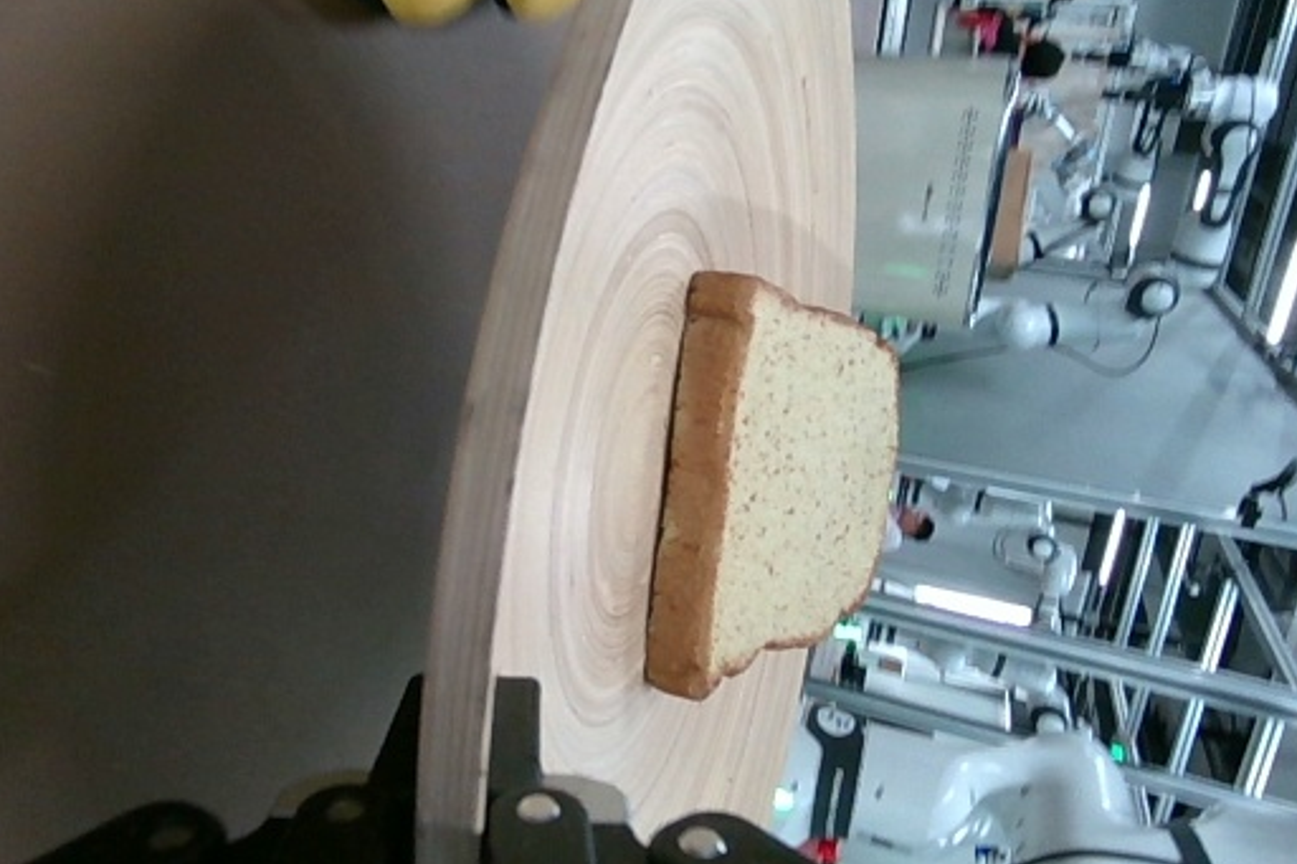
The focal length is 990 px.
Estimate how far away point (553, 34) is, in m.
0.357
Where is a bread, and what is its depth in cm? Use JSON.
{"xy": [784, 439], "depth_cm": 29.2}
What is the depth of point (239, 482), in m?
0.231
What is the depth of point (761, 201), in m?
0.292
